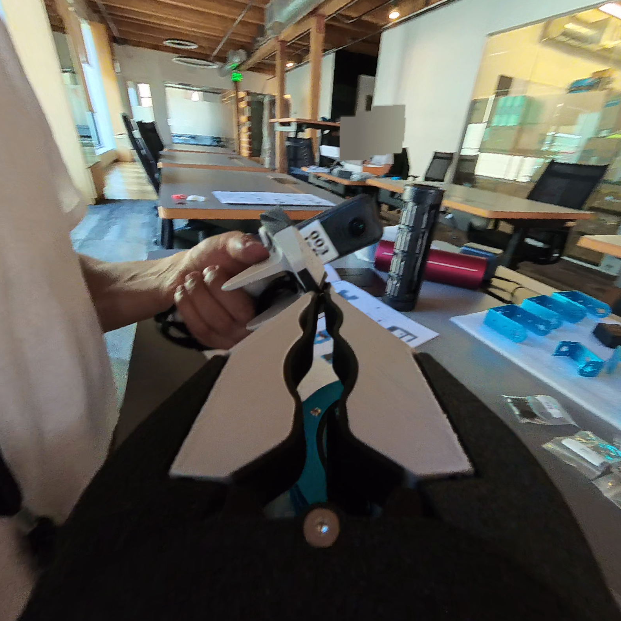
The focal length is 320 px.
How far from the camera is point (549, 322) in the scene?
434 mm

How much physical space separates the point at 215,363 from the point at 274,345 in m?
0.018

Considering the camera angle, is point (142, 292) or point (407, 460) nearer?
point (407, 460)

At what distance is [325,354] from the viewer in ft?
1.243

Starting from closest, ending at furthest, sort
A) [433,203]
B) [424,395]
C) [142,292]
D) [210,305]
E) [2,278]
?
[424,395], [2,278], [210,305], [142,292], [433,203]

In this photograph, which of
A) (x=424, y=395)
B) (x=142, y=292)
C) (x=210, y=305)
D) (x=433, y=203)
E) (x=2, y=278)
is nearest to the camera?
(x=424, y=395)

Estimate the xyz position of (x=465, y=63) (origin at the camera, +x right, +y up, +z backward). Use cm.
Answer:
(228.9, 361.7, -475.1)

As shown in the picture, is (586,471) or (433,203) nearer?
(586,471)

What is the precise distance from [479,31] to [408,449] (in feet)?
20.812

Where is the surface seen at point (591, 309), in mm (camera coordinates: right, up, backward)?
(479, 0, -518)

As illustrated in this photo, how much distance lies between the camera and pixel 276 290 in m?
0.232

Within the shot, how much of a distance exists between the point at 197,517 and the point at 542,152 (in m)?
5.238

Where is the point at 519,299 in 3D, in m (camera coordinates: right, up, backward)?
(0.386, 0.019, -0.571)

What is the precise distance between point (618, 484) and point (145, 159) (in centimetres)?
236.7

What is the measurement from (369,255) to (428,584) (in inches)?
26.12

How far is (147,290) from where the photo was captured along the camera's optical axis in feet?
0.964

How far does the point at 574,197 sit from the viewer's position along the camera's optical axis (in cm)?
210.5

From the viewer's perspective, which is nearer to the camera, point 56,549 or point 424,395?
point 56,549

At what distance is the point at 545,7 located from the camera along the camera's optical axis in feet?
12.129

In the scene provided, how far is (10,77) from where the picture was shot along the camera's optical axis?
0.682 ft

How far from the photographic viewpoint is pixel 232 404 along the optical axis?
79 mm

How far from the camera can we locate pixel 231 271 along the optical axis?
9.77 inches

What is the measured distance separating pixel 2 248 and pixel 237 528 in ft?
0.688
